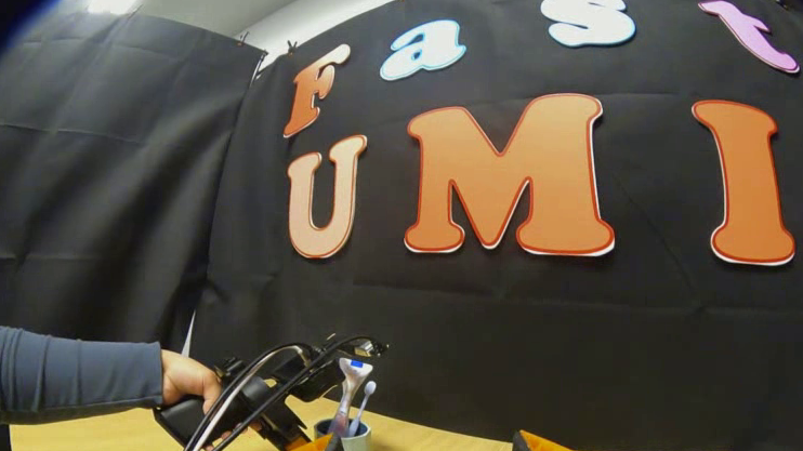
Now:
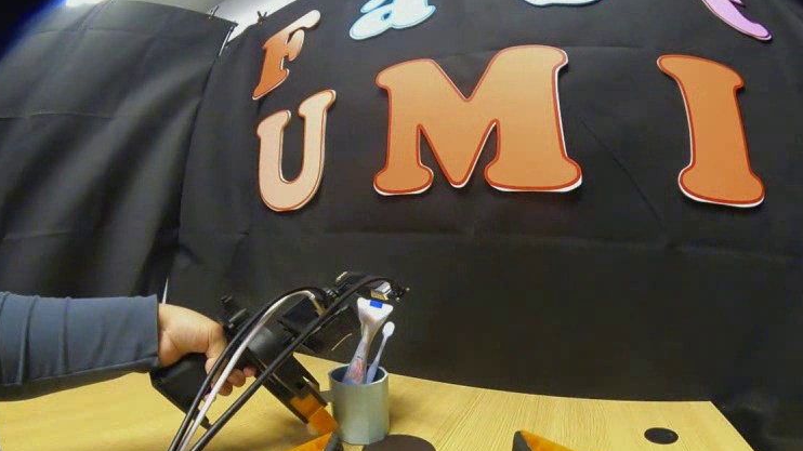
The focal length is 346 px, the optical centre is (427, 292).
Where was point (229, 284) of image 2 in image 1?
[256, 330]
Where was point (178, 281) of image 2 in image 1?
[203, 320]
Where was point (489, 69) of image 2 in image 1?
[522, 121]
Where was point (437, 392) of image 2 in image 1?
[459, 445]
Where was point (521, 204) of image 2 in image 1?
[552, 267]
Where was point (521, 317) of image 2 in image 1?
[547, 380]
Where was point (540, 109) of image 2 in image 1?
[574, 167]
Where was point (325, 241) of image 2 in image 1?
[353, 293]
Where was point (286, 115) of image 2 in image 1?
[317, 157]
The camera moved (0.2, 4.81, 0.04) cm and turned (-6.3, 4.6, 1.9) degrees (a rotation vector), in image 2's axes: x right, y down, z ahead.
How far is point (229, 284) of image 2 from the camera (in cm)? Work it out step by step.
In image 1: (256, 330)
Lens distortion: too large to triangulate
Estimated depth ≈ 85.0 cm
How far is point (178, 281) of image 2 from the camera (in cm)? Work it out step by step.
In image 1: (203, 320)
Lens distortion: too large to triangulate
Estimated depth ≈ 83.3 cm
